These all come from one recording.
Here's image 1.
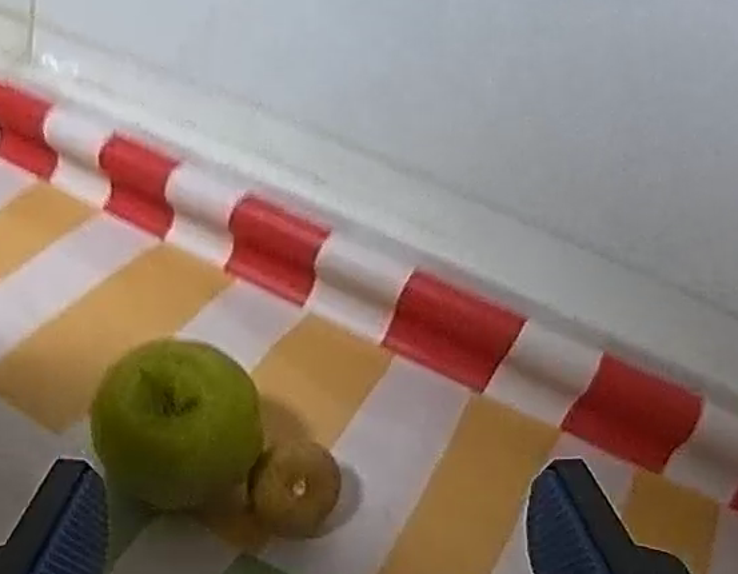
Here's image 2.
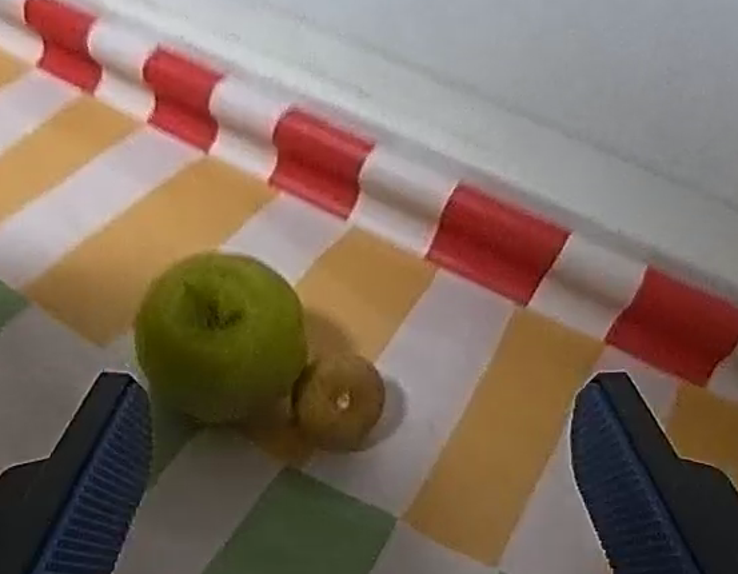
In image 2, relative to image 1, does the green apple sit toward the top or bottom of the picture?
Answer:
top
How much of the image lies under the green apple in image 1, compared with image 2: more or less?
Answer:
less
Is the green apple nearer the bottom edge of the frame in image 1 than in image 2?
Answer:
yes
